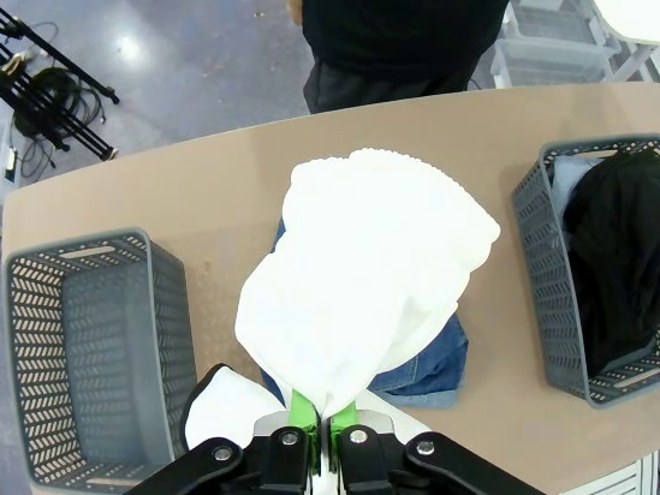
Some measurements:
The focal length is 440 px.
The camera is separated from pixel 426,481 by 9.1 centimeters.
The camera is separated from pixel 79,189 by 59.3 centimeters.
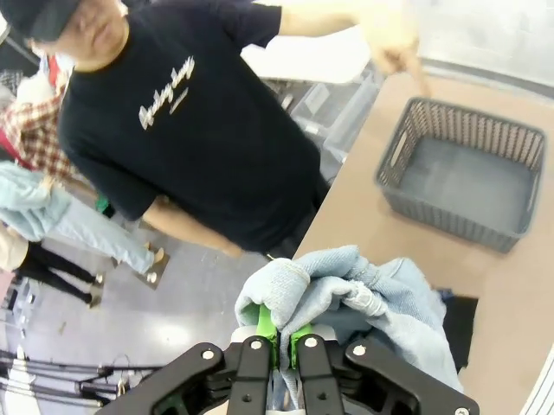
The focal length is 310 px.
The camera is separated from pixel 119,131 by 50.3 centimeters.
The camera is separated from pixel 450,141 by 62.5 centimeters.
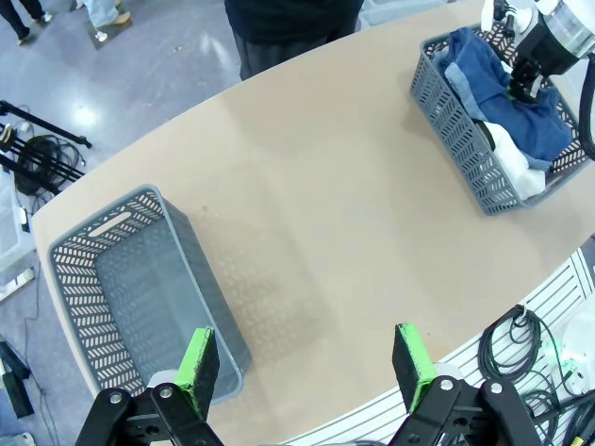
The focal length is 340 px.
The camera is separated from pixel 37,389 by 130.9 centimeters.
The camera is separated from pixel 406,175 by 55.1 centimeters.
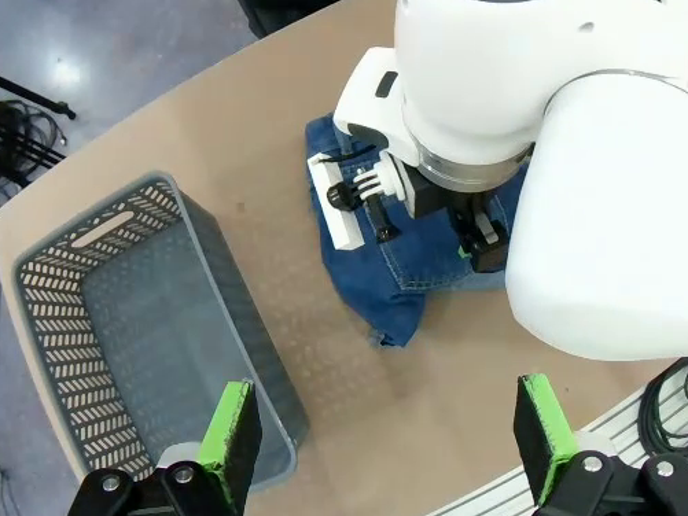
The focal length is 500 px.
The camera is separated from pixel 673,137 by 16.2 centimeters.
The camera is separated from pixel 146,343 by 55.4 centimeters.
